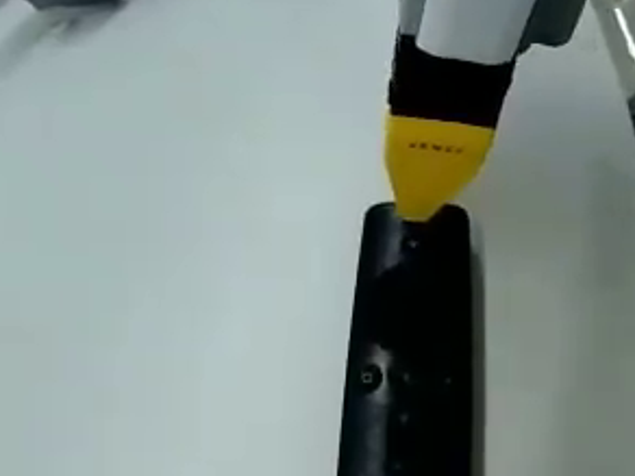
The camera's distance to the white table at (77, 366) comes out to 171 millimeters.
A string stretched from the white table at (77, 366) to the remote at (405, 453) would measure 140 millimeters.
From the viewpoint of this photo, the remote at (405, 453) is 108 millimeters away.
